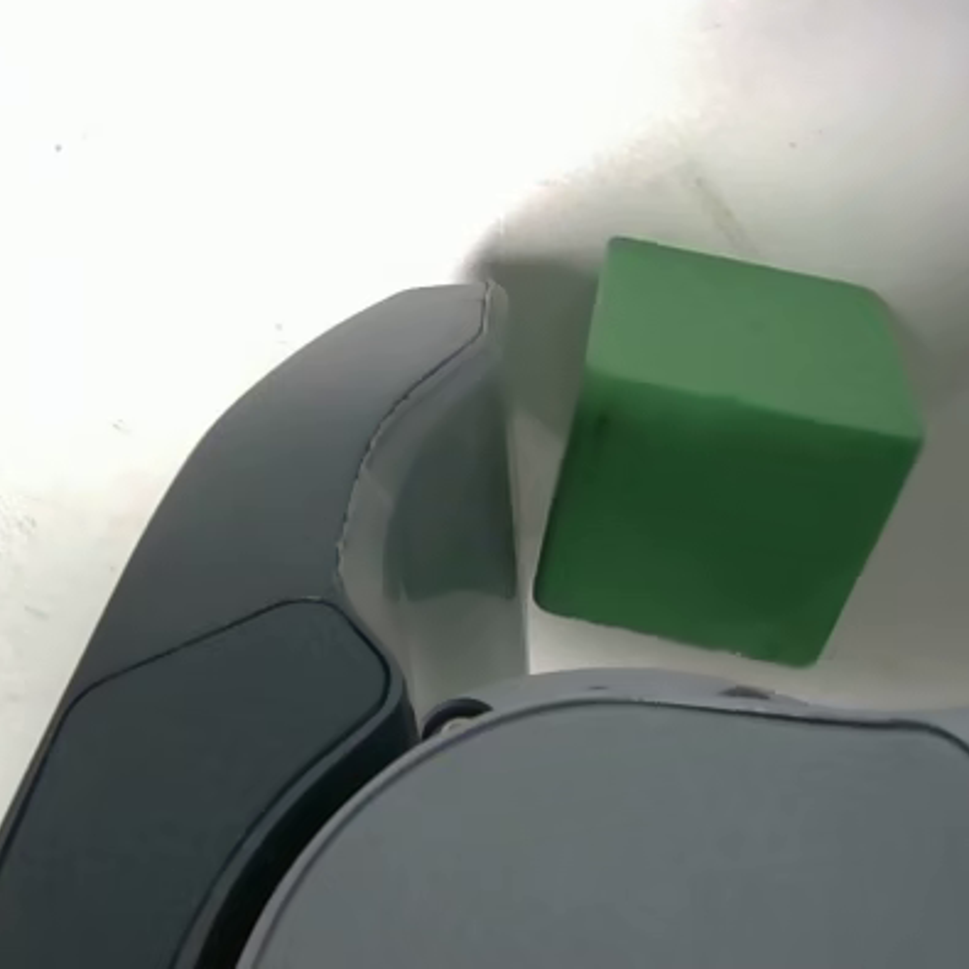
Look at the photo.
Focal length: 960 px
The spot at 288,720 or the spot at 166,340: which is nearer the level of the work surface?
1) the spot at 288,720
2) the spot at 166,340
2) the spot at 166,340
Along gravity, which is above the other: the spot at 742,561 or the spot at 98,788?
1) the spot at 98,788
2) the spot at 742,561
1) the spot at 98,788
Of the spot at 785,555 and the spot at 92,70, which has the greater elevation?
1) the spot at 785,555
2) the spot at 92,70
1) the spot at 785,555
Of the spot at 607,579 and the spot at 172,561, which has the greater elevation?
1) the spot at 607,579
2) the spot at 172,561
2) the spot at 172,561
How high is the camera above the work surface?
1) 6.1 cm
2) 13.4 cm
2) 13.4 cm
